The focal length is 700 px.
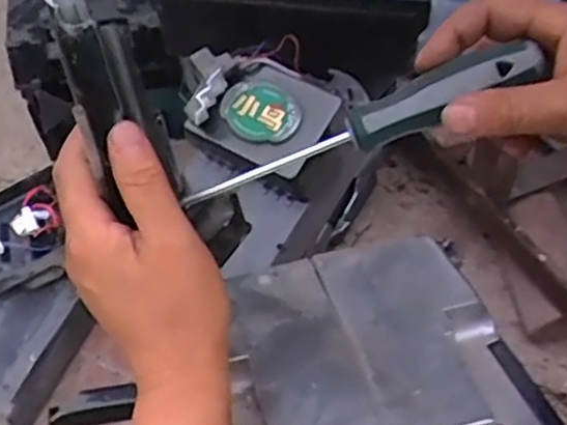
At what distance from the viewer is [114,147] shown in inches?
12.54

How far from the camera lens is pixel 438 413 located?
351mm

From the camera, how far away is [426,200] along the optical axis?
1017 millimetres

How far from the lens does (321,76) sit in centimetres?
87.8

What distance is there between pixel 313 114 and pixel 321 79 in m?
0.122

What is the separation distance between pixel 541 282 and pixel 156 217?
0.625m

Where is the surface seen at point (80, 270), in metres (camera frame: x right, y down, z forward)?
(-0.096, 0.027, 0.335)

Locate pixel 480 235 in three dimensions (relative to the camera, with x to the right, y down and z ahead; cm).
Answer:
(27.4, 3.2, 97.2)

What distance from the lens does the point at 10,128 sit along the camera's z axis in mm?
1121

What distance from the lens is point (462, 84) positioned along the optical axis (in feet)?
1.090

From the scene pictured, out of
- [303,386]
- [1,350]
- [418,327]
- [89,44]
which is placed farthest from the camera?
[1,350]

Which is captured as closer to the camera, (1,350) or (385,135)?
(385,135)

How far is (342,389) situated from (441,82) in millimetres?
166

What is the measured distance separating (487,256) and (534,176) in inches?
4.86

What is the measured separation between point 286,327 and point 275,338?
1.3cm

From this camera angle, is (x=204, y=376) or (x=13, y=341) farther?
(x=13, y=341)

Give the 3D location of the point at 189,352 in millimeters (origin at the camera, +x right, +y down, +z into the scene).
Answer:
(-43, 64, 323)

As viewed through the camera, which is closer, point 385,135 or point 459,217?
point 385,135

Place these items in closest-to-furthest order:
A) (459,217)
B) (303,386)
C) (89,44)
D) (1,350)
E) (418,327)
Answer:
(89,44)
(303,386)
(418,327)
(1,350)
(459,217)

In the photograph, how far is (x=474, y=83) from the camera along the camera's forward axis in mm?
332

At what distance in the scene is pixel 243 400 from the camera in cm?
41.7

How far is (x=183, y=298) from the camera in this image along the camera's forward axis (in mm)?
318

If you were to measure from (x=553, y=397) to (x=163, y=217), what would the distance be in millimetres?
662
